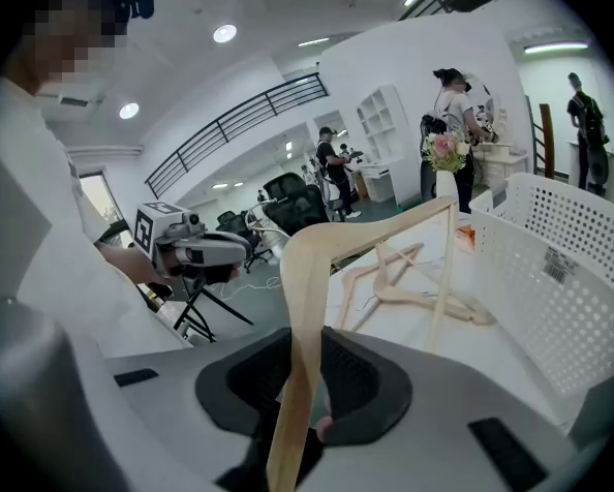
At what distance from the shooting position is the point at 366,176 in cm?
260.5

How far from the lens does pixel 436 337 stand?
8.96 inches

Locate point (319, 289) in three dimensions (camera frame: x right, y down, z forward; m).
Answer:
(0.010, 0.034, 0.118)

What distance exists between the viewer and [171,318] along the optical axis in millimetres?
869

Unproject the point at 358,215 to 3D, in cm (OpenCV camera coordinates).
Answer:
(93.6, -56.3, 277.0)

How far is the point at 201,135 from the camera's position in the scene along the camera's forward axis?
11.148ft

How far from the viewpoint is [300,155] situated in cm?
449.2

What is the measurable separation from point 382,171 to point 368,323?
2.479 metres

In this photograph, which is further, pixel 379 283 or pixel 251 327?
pixel 251 327

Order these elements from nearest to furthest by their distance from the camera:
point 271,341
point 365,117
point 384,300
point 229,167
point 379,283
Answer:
point 271,341 → point 384,300 → point 379,283 → point 365,117 → point 229,167

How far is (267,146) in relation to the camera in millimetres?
3982

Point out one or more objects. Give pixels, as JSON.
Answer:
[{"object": "white perforated container", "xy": [570, 280]}, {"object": "pale wooden hanger", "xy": [321, 255]}]

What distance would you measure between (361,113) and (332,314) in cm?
350.2

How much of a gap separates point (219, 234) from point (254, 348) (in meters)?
0.213

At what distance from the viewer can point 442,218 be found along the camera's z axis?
1.490 ft

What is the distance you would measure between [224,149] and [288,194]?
3991 millimetres

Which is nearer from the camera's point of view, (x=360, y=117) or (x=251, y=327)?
(x=251, y=327)

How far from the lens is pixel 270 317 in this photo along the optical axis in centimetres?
156.6
